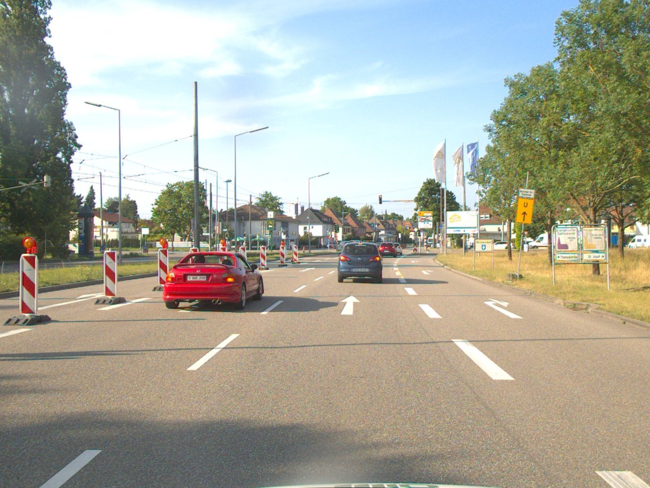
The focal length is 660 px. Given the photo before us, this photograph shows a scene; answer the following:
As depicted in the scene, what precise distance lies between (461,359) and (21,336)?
6835 millimetres

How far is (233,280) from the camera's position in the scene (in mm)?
13669

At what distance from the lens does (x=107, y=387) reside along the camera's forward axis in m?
6.95

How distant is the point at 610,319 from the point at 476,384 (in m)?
7.69

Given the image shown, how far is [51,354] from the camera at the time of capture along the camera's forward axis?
8.98 m

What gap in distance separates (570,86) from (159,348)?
48.4 feet

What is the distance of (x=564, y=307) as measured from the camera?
15947 mm

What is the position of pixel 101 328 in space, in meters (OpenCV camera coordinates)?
(-3.86, 1.40, 11.51)

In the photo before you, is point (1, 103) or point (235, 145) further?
point (1, 103)

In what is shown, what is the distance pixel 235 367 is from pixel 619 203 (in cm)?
4156

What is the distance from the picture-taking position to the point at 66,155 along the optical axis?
7378cm

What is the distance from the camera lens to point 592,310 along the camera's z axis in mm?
15369

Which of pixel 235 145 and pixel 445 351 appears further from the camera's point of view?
pixel 235 145

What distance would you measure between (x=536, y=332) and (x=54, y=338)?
7.93 meters

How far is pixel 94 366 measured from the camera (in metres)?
8.19

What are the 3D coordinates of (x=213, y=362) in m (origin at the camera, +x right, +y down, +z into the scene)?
(-1.39, 1.41, 8.25)

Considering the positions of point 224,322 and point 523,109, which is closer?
point 224,322

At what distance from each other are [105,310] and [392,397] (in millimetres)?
9707

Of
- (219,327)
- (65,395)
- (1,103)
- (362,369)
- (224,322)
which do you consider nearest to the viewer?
(65,395)

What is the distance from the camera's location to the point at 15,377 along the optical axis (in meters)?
7.39

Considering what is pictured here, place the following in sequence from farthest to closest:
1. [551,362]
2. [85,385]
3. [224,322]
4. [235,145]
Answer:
[235,145], [224,322], [551,362], [85,385]

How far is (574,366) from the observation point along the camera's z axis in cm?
816

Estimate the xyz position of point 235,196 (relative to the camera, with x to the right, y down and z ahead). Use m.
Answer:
(-6.20, -3.18, 45.97)
